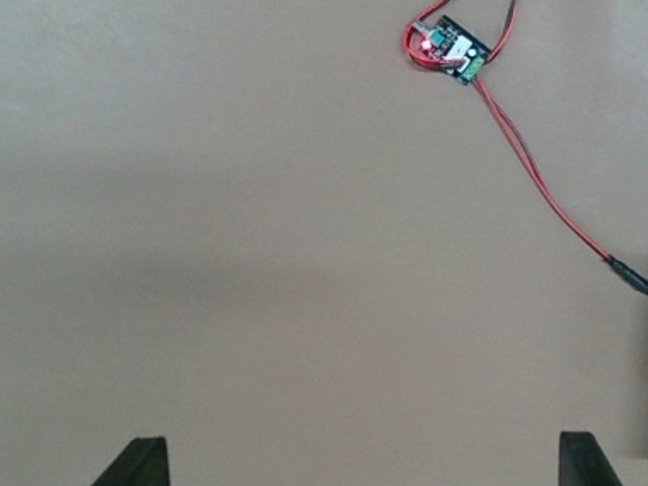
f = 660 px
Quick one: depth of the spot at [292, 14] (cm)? 53.4
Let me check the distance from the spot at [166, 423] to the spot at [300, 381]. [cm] 12.9
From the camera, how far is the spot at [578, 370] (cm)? 56.8
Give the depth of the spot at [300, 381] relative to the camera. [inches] 23.7
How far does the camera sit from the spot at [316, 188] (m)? 0.563
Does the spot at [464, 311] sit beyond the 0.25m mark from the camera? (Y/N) Y
